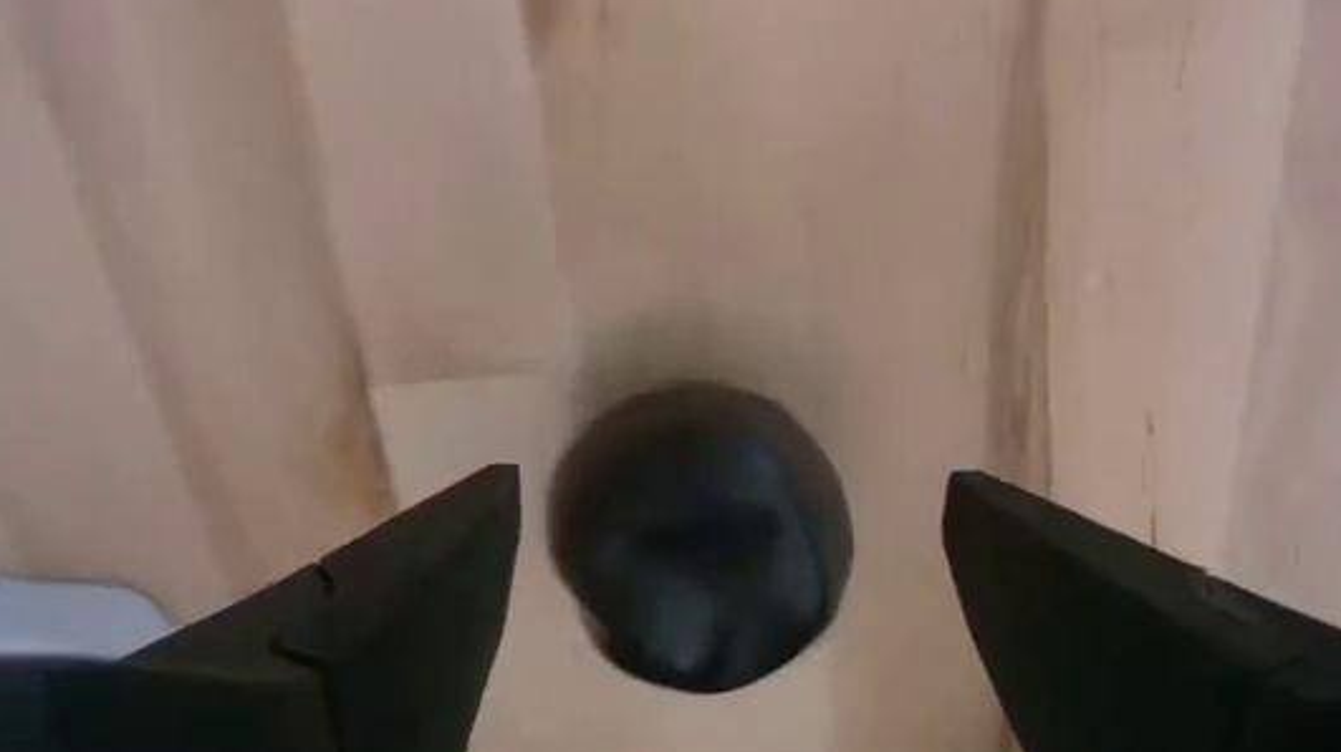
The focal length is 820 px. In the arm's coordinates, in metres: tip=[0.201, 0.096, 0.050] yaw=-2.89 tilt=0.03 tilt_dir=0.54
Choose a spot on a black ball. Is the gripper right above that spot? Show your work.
Black ball: at (698, 533)
Where the gripper would land: (732, 341)
Error right in the image ~ -0.006 m
Error up in the image ~ -0.019 m
Image right, in the arm's axes = (cos(yaw), sin(yaw)) = (cos(-2.89), sin(-2.89)) = (-0.969, -0.249)
Image up, in the arm's axes = (-sin(yaw), cos(yaw)) = (0.249, -0.969)
Move = error right * image right + error up * image up = -0.006 * (-0.969, -0.249) + (-0.019) * (0.249, -0.969) = (0.001, 0.020) m
New position = tip + move = (0.201, 0.096) + (0.001, 0.020) = (0.202, 0.116) m
Length of the move = sqrt(0.001**2 + 0.020**2) = 0.02002 m
Lined up (within 0.02 m)? 0.02002 >= 0.02, so no
